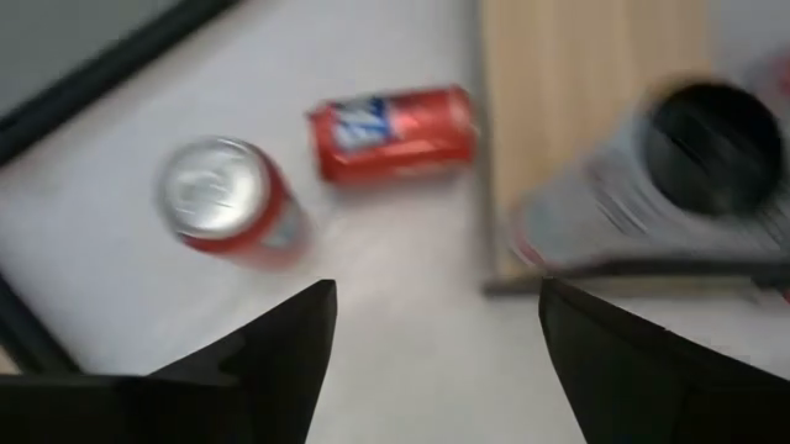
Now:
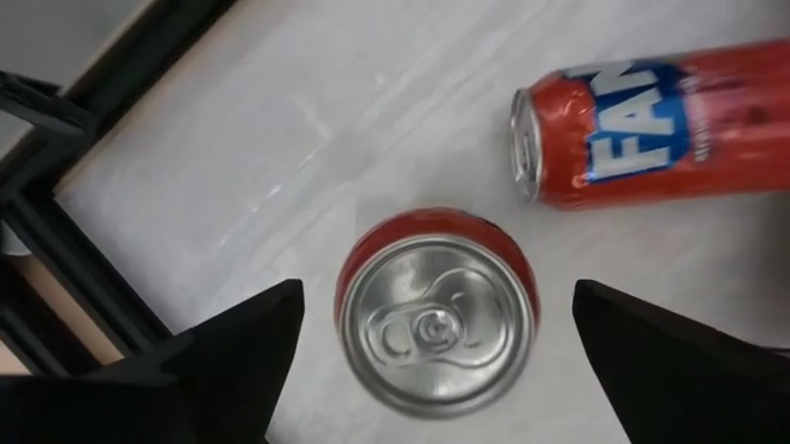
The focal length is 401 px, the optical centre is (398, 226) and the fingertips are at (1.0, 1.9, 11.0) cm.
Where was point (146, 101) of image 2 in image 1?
[41, 148]
